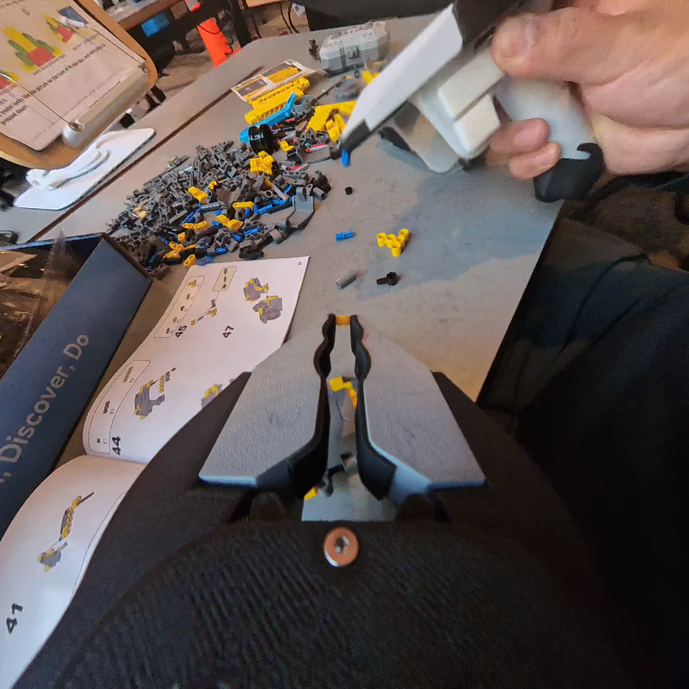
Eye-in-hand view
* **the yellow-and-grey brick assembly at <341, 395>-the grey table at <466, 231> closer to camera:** The yellow-and-grey brick assembly
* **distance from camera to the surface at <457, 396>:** 86 mm
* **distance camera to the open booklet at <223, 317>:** 239 mm
